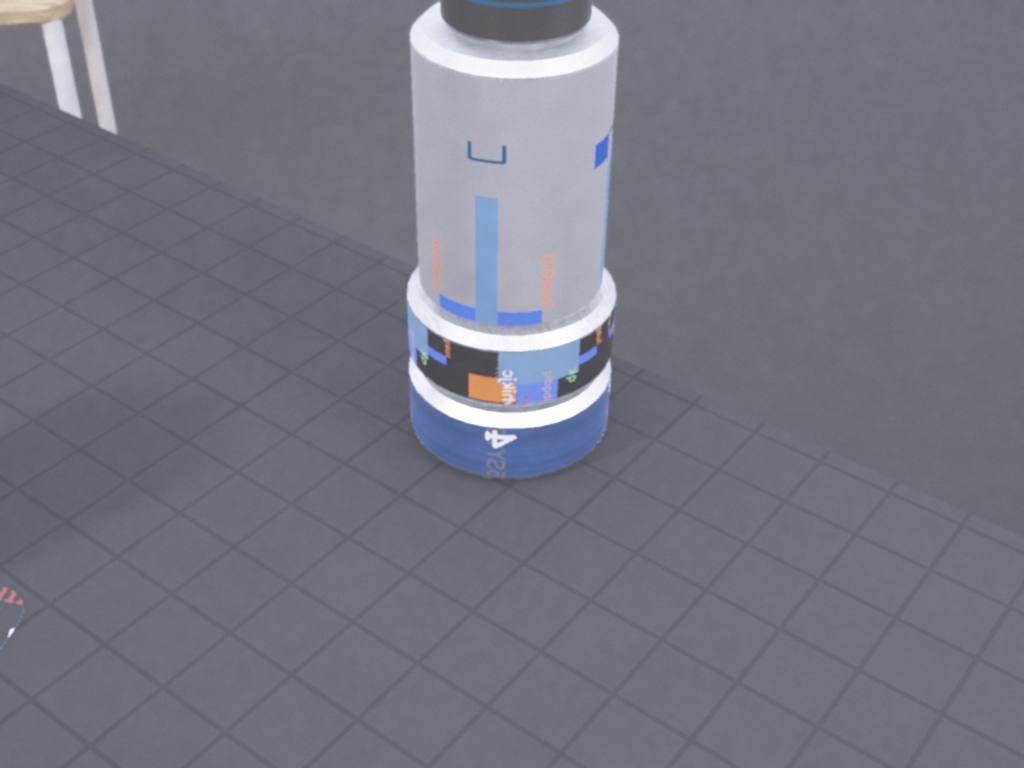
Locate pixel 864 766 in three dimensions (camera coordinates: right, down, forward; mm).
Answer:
(116, 126, 434)

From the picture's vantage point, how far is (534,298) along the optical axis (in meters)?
0.495

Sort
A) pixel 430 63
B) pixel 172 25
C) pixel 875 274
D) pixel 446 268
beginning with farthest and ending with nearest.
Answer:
pixel 172 25, pixel 875 274, pixel 446 268, pixel 430 63

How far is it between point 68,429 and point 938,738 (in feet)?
1.213

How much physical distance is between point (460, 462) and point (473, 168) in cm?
13.3

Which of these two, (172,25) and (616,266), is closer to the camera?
(616,266)

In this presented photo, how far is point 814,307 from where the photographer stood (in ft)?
6.904

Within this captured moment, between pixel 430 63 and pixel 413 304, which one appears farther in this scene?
pixel 413 304

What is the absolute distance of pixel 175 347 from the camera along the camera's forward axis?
614 millimetres

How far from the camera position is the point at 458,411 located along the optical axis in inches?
20.73

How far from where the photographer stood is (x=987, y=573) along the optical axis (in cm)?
50.5

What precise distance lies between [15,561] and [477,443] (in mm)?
183

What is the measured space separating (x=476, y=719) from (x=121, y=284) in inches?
12.64

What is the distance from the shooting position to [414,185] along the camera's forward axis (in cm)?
240.1

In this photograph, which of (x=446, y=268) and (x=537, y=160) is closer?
(x=537, y=160)

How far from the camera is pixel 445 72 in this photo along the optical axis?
0.447 m

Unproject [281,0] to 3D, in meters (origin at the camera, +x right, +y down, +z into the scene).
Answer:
(-0.541, -0.900, 3.089)

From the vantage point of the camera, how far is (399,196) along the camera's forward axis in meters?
2.368

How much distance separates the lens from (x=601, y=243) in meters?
0.506

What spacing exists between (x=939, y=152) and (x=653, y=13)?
83.2cm

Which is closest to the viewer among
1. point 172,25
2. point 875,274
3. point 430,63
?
point 430,63

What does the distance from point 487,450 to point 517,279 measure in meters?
0.079

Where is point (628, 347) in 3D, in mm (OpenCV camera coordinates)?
(178, -56, 2012)
